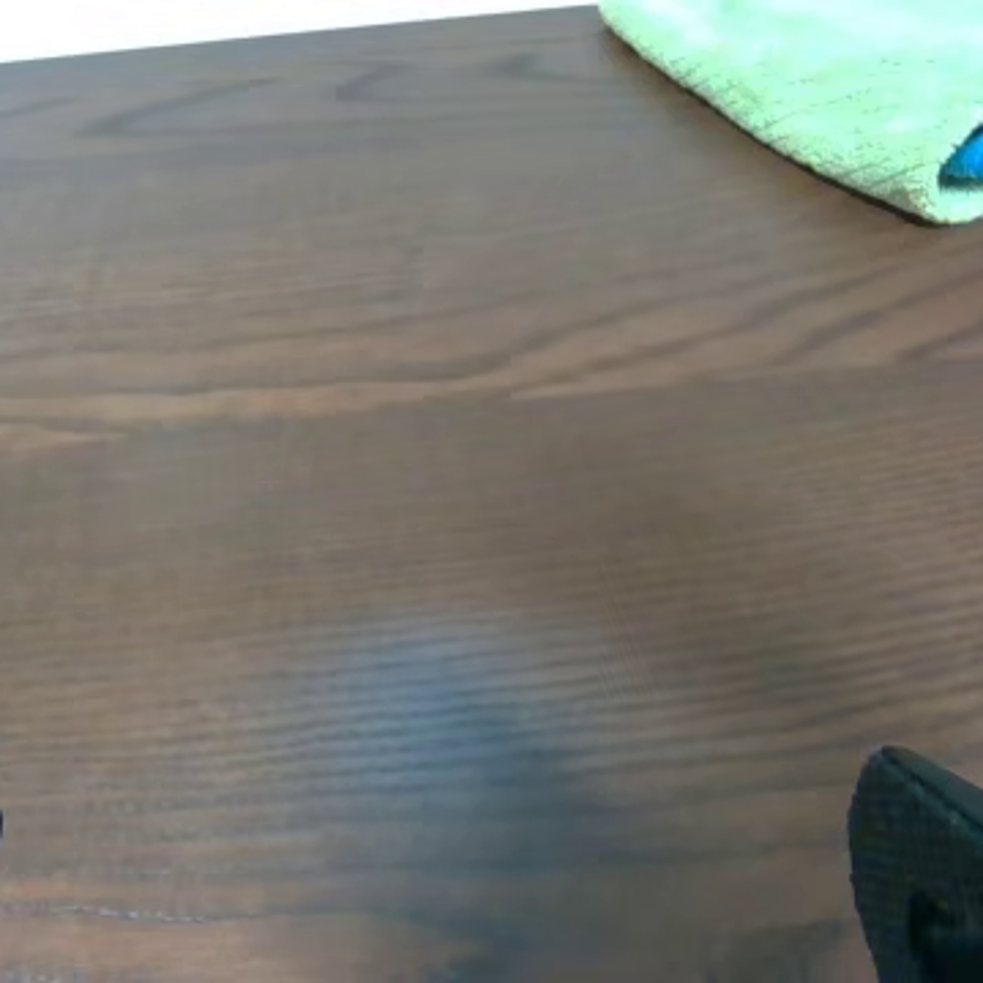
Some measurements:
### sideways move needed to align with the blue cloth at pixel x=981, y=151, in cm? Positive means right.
22.8

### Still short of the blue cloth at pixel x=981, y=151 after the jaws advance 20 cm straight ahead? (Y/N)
Y

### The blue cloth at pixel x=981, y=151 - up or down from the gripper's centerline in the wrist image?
up

